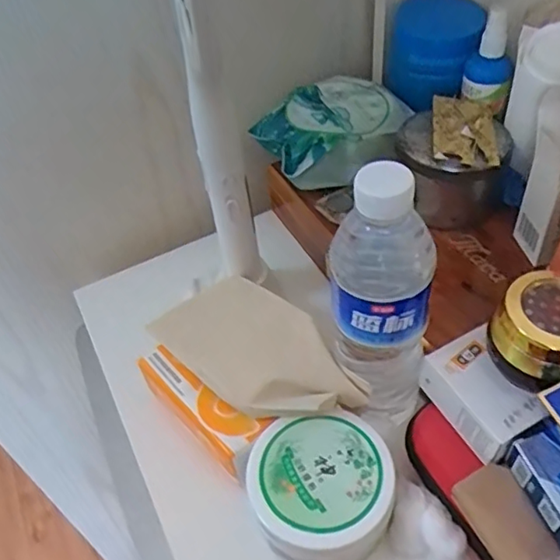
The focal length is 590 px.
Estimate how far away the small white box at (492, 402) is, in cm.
37.9
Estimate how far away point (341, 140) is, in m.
0.518
